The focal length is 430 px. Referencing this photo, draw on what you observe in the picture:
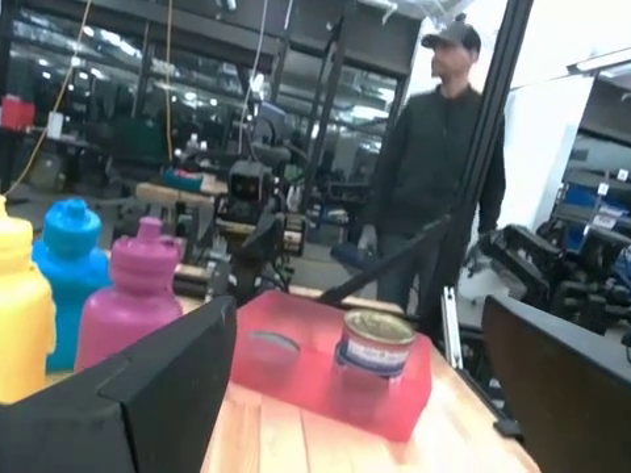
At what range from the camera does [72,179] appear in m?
4.369

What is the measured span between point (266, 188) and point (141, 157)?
3860 mm

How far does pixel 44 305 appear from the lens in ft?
1.045

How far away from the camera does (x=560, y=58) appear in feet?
12.542

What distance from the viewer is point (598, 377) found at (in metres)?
0.067

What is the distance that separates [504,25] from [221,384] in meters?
0.815

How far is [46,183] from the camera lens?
14.205ft

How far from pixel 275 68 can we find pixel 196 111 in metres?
0.928

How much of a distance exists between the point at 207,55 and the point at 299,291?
4.131 m

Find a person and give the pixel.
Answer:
(439, 171)

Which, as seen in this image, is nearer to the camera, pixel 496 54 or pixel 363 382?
pixel 363 382

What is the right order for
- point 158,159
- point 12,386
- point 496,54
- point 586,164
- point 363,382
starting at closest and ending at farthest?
point 12,386 < point 363,382 < point 496,54 < point 158,159 < point 586,164

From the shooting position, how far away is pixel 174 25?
4311mm

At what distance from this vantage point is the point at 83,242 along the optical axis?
0.409 meters

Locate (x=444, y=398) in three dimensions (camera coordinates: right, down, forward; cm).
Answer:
(18.1, 22.6, 58.4)

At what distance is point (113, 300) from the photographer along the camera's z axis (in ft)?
1.029

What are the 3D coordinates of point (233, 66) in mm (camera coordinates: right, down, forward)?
(-844, -1752, 4410)

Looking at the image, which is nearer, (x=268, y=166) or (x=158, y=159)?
(x=268, y=166)
